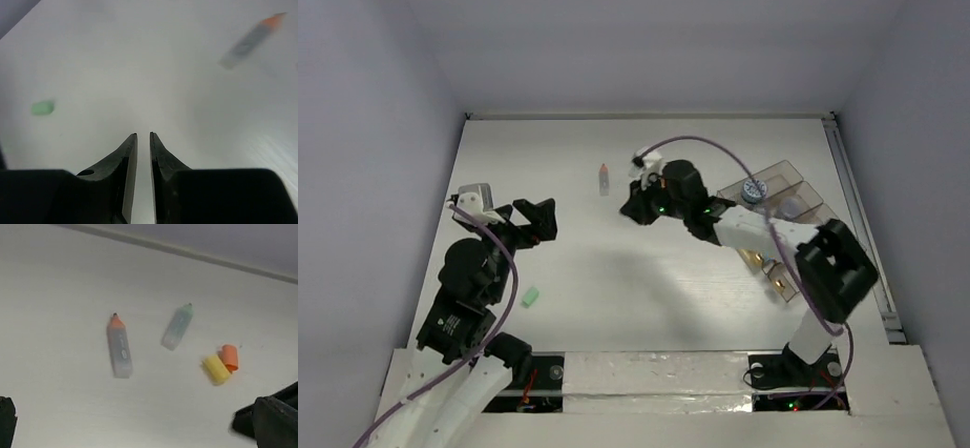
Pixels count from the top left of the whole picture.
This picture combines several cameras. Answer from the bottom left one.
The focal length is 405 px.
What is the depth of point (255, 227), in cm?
74.9
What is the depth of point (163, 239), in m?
0.75
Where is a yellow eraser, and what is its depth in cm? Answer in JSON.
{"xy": [215, 368], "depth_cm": 57.9}
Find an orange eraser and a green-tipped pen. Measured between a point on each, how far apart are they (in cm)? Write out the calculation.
Orange eraser: at (231, 356), depth ≈ 60.3 cm
Green-tipped pen: at (176, 326), depth ≈ 61.3 cm
Gap in the image plane ≈ 9.3 cm
Depth gap = 61.3 − 60.3 = 1.0 cm
Total distance = √(gap in the image plane² + depth gap²) = √(9.3² + 1.0²) = 9.4 cm
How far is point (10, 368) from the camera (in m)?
0.48
